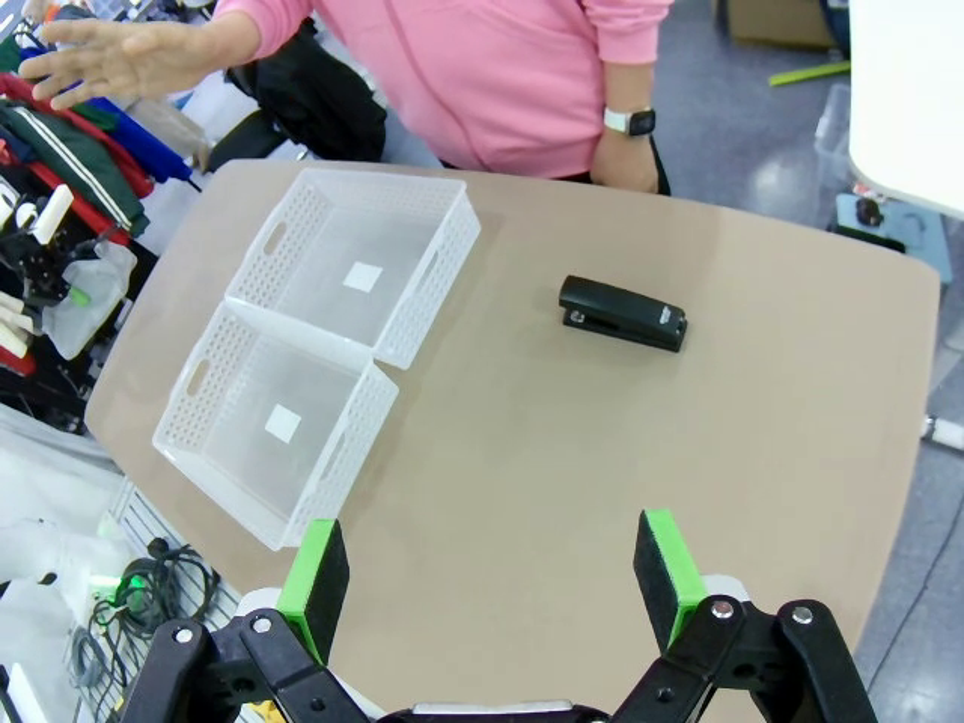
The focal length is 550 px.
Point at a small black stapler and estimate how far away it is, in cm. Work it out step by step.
Pixel: (597, 308)
Edges: (559, 298), (686, 329)
Size in the image = sqrt((686 - 559)**2 + (329 - 298)**2) = 131 px
Actual size ~ 11.8 cm
Distance from the camera = focal length * actual size / size in the image = 550 * 11.8 / 131 = 49.5 cm
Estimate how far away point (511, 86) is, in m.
0.555
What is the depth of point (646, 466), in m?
0.452
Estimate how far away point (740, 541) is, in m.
0.397
